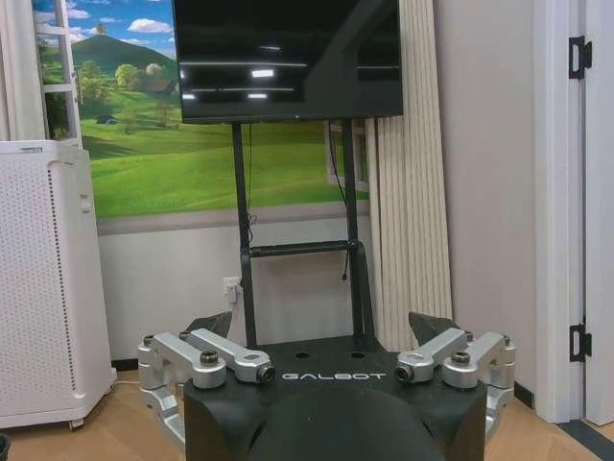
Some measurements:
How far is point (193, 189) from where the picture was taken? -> about 185.0cm
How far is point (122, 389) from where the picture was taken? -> about 170.3cm
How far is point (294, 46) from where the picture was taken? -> about 158.8cm
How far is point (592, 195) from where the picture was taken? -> about 123.4cm
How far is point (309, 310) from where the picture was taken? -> about 196.1cm
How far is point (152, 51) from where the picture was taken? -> about 177.3cm
